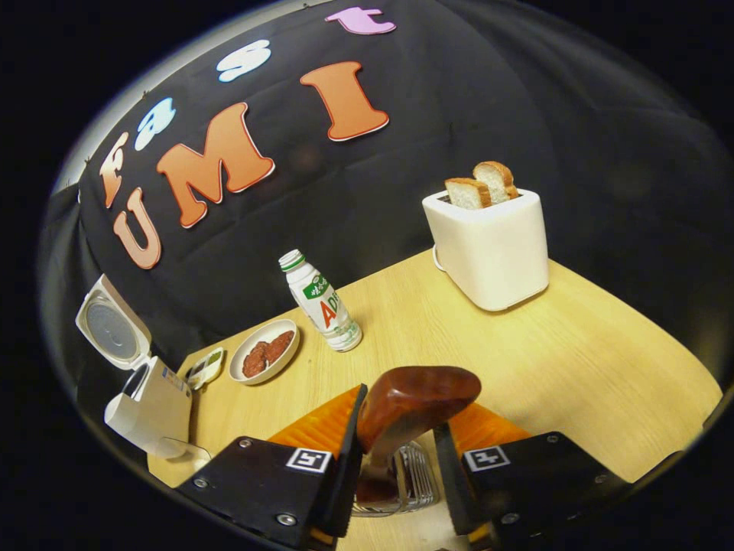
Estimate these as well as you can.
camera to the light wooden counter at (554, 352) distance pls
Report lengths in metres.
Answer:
0.207 metres.
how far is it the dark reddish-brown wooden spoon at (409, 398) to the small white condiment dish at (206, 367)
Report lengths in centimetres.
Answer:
71.4 centimetres.
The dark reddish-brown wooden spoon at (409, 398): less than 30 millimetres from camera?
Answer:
No.
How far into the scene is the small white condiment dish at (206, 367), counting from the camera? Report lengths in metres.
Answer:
0.538 metres.
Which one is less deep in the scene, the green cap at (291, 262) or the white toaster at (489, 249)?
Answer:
The white toaster.
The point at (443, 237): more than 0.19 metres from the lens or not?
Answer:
Yes.
